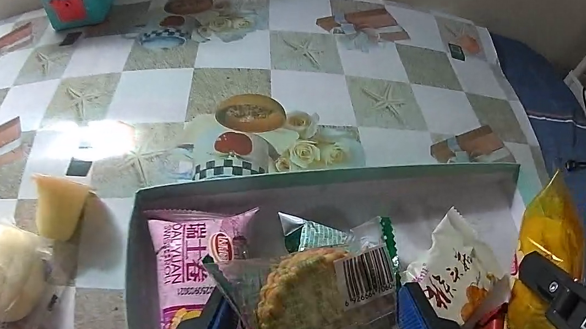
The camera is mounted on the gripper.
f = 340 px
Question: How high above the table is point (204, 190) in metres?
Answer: approximately 0.025m

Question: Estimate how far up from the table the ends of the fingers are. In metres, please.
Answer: approximately 0.069m

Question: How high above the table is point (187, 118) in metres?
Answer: approximately 0.000m

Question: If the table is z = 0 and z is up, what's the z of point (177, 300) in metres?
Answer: approximately 0.038m

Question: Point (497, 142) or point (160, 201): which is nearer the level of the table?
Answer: point (497, 142)

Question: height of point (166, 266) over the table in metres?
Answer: approximately 0.034m

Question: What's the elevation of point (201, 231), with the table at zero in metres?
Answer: approximately 0.036m

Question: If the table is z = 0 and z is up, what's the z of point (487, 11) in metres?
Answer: approximately 0.029m

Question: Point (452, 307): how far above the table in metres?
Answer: approximately 0.022m

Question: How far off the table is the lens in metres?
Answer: approximately 0.199m

